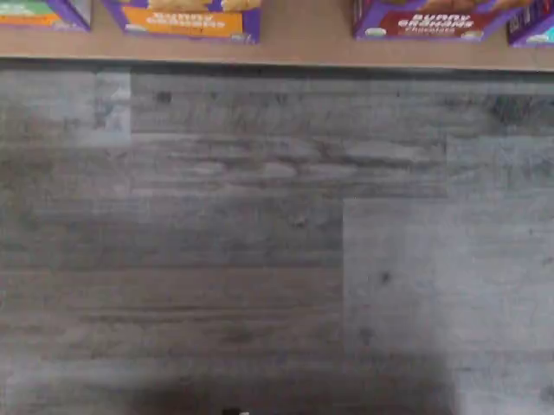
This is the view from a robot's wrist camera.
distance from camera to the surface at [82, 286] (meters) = 0.604
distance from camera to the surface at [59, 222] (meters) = 0.603
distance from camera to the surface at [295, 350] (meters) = 0.620
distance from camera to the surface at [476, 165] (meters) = 0.635
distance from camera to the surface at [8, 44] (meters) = 0.528
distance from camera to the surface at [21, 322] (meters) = 0.600
